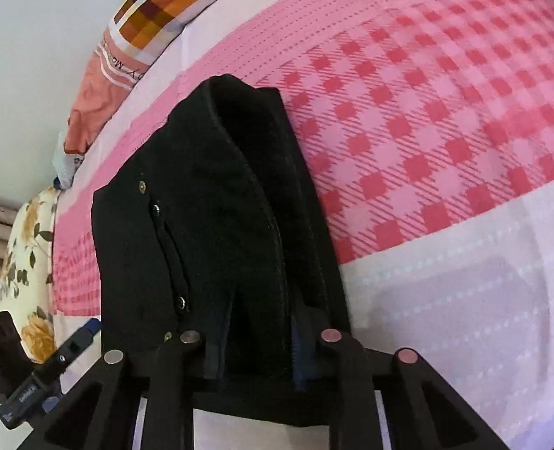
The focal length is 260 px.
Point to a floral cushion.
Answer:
(31, 256)

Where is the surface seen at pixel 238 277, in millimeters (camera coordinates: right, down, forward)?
(-17, 23, 110)

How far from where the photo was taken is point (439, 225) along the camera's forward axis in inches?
4.10

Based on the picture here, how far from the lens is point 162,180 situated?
0.460 feet

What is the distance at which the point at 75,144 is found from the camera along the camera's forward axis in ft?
1.526

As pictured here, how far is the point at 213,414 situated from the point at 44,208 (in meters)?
0.800

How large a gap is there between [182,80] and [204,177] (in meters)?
0.230

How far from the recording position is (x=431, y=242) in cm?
10.5

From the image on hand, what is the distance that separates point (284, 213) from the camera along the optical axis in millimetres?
122

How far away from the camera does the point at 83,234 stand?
14.49 inches

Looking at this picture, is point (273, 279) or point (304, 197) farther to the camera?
point (304, 197)

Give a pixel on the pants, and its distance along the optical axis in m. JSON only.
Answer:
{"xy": [221, 198], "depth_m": 0.113}

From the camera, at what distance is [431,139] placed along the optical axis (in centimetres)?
11.1

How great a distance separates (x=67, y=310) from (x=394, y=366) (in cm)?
58.9

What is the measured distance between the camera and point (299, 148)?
0.147 meters

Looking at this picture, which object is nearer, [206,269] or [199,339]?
[199,339]

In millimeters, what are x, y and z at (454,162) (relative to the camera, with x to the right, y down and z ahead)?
(90, -31, 103)

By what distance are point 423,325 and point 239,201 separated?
103 millimetres

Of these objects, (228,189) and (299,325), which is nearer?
(299,325)
